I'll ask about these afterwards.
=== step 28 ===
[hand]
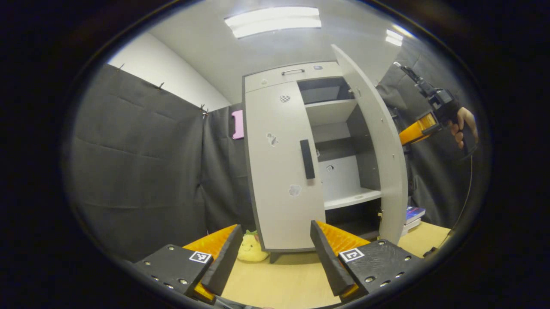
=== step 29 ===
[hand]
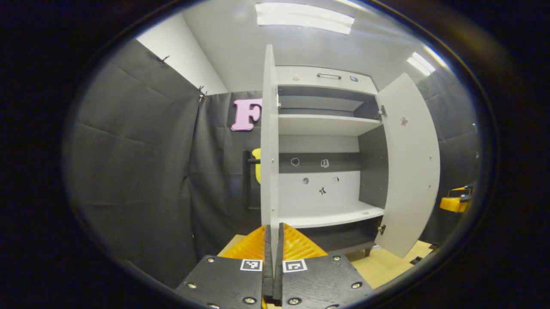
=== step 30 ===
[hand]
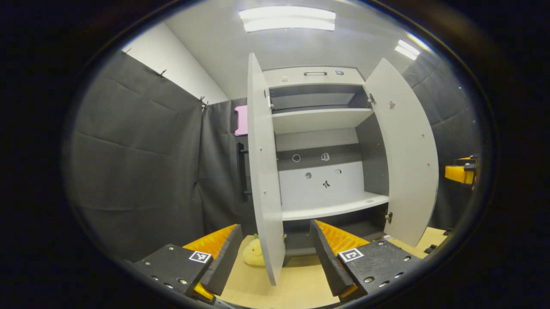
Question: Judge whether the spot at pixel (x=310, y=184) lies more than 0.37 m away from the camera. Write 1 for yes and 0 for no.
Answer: 1

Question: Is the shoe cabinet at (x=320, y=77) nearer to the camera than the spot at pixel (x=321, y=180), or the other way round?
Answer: The shoe cabinet at (x=320, y=77)

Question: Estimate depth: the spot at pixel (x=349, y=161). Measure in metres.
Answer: 0.714 m

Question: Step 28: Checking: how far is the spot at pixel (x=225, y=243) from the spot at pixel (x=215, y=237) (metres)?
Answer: 0.014 m

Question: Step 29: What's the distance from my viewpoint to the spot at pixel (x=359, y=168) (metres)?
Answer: 0.697 m

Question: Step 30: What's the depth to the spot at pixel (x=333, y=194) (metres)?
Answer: 0.704 m

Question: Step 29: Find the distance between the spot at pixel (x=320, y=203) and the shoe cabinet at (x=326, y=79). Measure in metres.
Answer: 0.707 m

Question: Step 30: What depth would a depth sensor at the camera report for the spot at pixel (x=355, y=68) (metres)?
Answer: 0.510 m

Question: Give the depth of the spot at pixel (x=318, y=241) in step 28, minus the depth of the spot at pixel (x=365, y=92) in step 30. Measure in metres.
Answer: -0.403 m

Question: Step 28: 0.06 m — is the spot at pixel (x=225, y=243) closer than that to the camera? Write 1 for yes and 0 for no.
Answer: 0

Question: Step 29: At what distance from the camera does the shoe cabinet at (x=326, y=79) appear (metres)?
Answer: 0.482 m

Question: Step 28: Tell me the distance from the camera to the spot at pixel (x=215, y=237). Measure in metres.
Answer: 0.095 m

